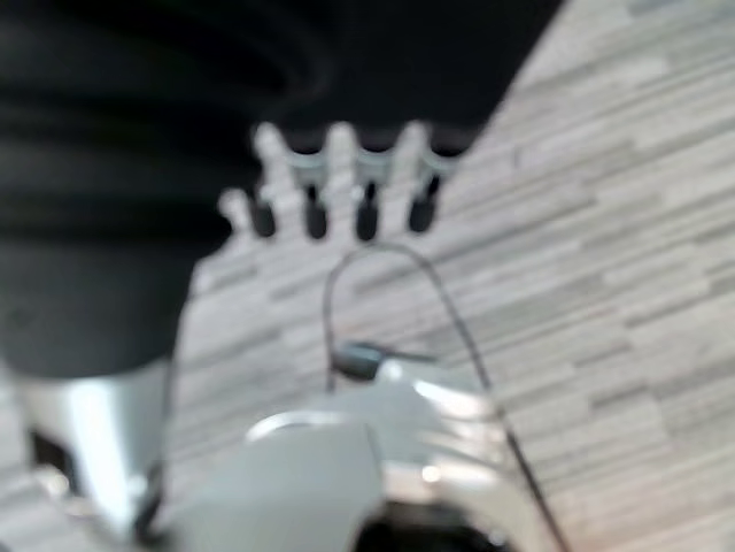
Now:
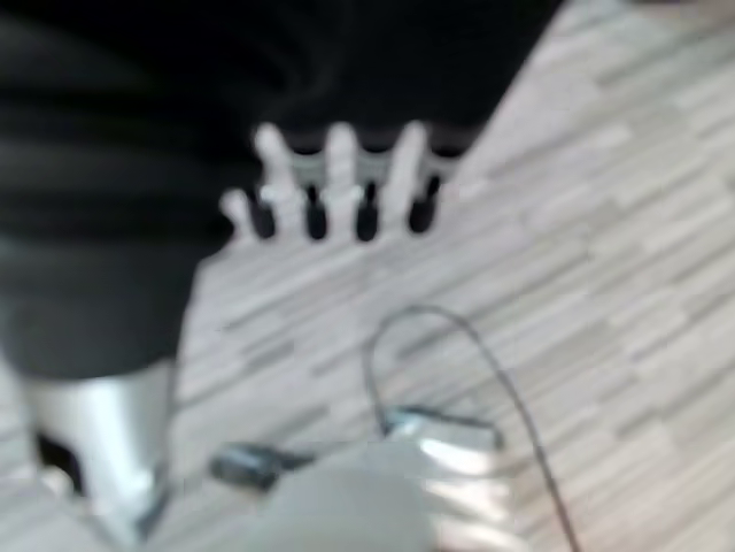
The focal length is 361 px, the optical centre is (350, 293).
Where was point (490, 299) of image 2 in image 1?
[464, 242]
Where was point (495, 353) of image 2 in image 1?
[456, 300]
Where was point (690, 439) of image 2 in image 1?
[689, 428]
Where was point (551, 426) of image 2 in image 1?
[511, 382]
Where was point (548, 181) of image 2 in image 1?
[552, 115]
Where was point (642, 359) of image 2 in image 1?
[639, 327]
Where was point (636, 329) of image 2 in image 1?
[637, 292]
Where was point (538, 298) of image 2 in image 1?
[518, 245]
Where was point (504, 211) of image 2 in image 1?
[494, 147]
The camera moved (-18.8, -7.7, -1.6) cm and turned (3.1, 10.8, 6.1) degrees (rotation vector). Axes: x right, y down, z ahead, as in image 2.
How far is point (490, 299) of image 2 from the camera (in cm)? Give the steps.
Same point in image 1: (464, 242)
Lens distortion: small
Corrected for the turn = (464, 242) rotated by (-3.1, -10.8, -6.1) degrees = (387, 256)
Disparity in x = 387 - 490 = -103 px
Pixels from centre = 387 - 350 = 37 px
Depth = (focal length * move right - pixels from centre * move ahead) / disparity = (361 * (-18.8) - 37 * (-1.6)) / (-103) = (-6786.8 - (-59.2)) / (-103) = -6727.6 / (-103) = 65.3 cm
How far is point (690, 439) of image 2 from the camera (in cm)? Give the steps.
Same point in image 1: (689, 428)
Lens distortion: small
Corrected for the turn = (689, 428) rotated by (-3.1, -10.8, -6.1) degrees = (595, 401)
Disparity in x = 595 - 690 = -95 px
Pixels from centre = 595 - 350 = 245 px
Depth = (focal length * move right - pixels from centre * move ahead) / disparity = (361 * (-18.8) - 245 * (-1.6)) / (-95) = (-6786.8 - (-392)) / (-95) = -6394.8 / (-95) = 67.3 cm
